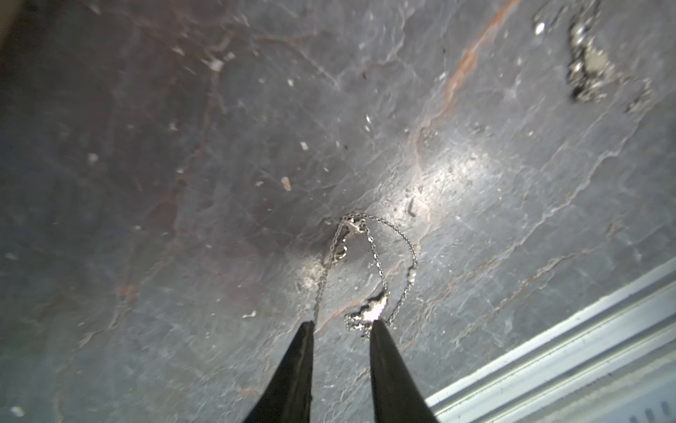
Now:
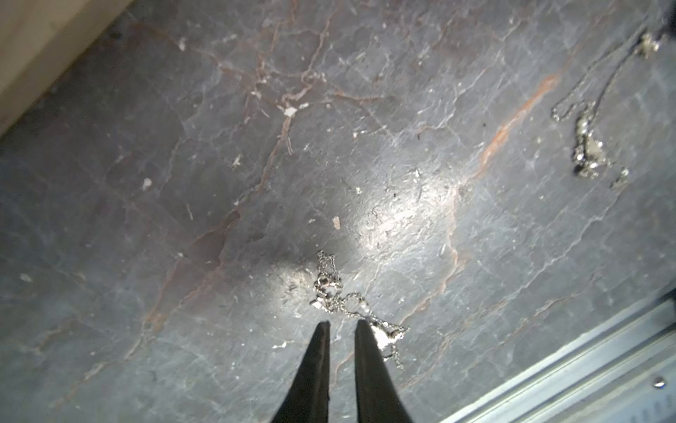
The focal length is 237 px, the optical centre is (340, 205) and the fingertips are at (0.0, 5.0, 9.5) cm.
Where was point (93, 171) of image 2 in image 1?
[44, 150]
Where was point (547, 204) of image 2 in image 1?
[538, 141]
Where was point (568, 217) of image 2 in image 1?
[570, 155]
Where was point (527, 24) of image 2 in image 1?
out of view
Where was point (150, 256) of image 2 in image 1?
[110, 230]
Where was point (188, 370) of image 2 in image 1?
[167, 339]
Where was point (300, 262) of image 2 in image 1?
[255, 228]
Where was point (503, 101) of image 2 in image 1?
[465, 17]
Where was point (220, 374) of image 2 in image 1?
[197, 343]
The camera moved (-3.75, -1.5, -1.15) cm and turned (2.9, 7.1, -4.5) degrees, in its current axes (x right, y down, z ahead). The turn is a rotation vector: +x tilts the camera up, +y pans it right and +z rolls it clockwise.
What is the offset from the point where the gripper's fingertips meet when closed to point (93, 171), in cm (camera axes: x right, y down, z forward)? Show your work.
Match in image 1: (44, 150)
Lens distortion: small
Corrected for the turn = (44, 150) rotated by (-2.9, -7.1, 4.5) degrees = (-34, 125)
Shift in x = -34 - 93 = -127 px
Pixels from centre = -34 - 340 = -374 px
Depth = (focal length · move right - pixels from centre · move ahead) / shift = (237 · (-3.75) - (-374) · (-1.15)) / (-127) = (-888.75 - 430.1) / (-127) = -1318.85 / (-127) = 10.4 cm
Right of the camera = (x - centre x) · depth / focal length = (93 - 340) · 10.4 / 237 = -10.8 cm
Down from the camera = (y - centre y) · depth / focal length = (171 - 205) · 10.4 / 237 = -1.5 cm
From the fingertips = (right, down, depth) - fingertips = (-10.8, -1.5, 10.4) - (0.0, 5.0, 9.5) = (-10.8, -6.5, 0.9) cm
Between the fingers? no
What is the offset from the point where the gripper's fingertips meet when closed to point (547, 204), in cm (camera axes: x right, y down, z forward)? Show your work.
Match in image 1: (538, 141)
Lens distortion: small
Corrected for the turn = (538, 141) rotated by (-2.9, -7.1, 4.5) degrees = (494, 172)
Shift in x = 494 - 547 = -53 px
Pixels from centre = 494 - 340 = 154 px
Depth = (focal length · move right - pixels from centre · move ahead) / shift = (237 · (-3.75) - 154 · (-1.15)) / (-53) = (-888.75 - (-177.1)) / (-53) = -711.65 / (-53) = 13.4 cm
Right of the camera = (x - centre x) · depth / focal length = (547 - 340) · 13.4 / 237 = 11.7 cm
Down from the camera = (y - centre y) · depth / focal length = (204 - 205) · 13.4 / 237 = -0.1 cm
From the fingertips = (right, down, depth) - fingertips = (11.7, -0.1, 13.4) - (0.0, 5.0, 9.5) = (11.7, -5.1, 3.9) cm
Between the fingers? no
